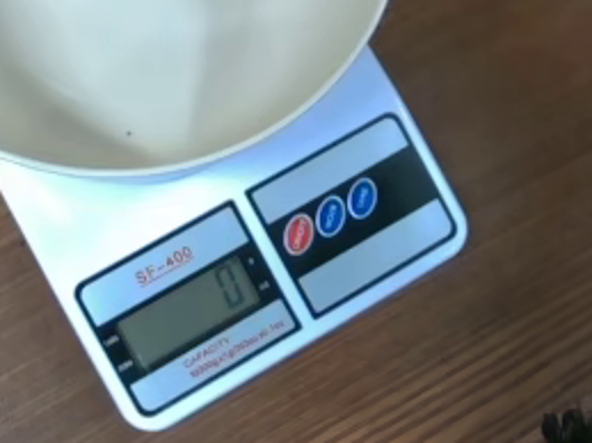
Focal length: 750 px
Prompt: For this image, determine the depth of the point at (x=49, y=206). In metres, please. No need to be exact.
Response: Approximately 0.26 m.

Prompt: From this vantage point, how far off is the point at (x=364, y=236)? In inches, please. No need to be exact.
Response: Approximately 11 in.

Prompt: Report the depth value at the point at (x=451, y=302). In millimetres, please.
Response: Approximately 313 mm.

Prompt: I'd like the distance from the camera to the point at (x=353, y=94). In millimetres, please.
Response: Approximately 291 mm.

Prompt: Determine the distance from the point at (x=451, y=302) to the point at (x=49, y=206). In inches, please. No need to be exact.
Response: Approximately 6 in.

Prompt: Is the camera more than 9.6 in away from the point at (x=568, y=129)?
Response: Yes.

